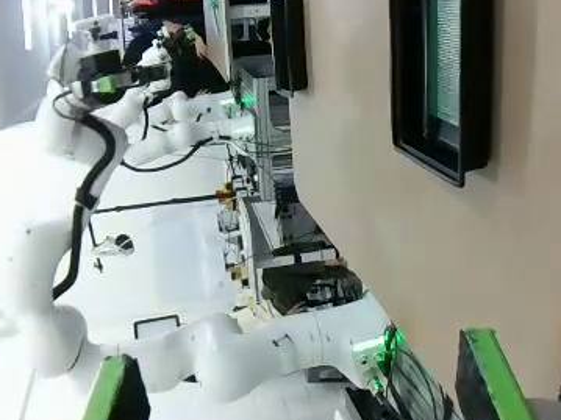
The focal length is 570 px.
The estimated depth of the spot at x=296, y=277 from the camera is 3.134 meters.
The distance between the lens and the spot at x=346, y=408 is 1.346 meters.
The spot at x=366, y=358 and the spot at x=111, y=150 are 0.620 meters apart.
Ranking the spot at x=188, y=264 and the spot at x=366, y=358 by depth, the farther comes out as the spot at x=188, y=264.
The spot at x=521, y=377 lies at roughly 0.392 meters from the camera.
